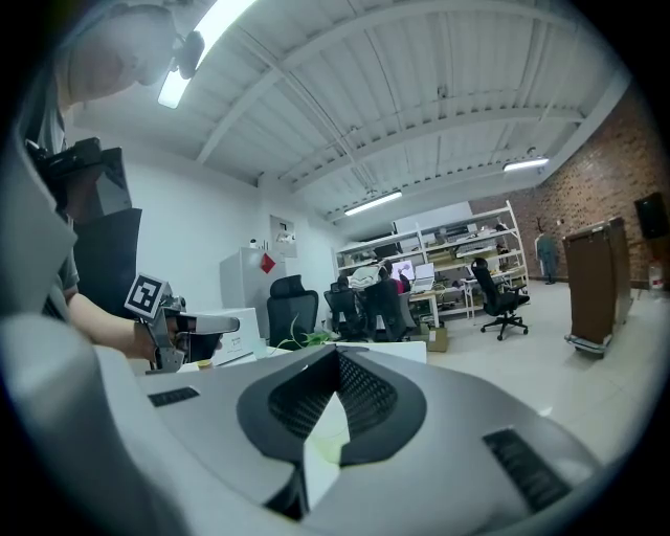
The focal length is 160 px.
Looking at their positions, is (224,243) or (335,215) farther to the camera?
(335,215)

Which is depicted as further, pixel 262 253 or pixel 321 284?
pixel 321 284

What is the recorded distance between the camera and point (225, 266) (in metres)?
1.430

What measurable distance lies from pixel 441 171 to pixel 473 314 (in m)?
2.741

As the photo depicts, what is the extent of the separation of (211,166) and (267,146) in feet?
2.678

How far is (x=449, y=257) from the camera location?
2.546 m

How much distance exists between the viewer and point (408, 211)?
3544 millimetres

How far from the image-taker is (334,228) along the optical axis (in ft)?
14.006

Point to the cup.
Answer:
(330, 449)

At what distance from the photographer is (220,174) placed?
167.0 centimetres

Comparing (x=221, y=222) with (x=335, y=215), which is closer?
(x=221, y=222)

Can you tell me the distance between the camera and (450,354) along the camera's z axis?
149.9 cm

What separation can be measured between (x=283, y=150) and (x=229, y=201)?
3.278ft

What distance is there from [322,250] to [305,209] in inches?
40.92

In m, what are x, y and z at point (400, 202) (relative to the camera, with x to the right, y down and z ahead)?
(1.600, -1.524, 3.538)

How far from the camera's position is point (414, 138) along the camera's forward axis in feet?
5.189

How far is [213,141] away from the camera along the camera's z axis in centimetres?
118.7

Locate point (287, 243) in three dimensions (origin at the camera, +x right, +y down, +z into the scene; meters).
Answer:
(-0.705, -0.323, 2.284)
